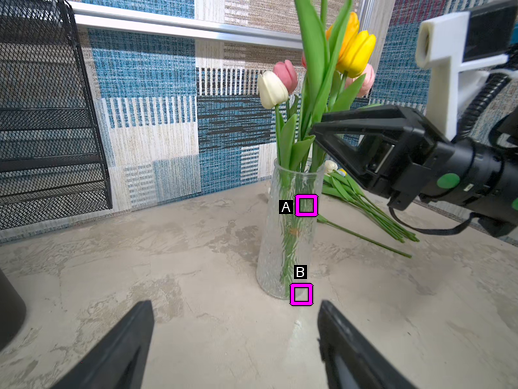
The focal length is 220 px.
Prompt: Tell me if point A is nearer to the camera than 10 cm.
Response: no

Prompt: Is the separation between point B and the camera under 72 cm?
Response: yes

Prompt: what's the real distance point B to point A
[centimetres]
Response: 15.4 cm

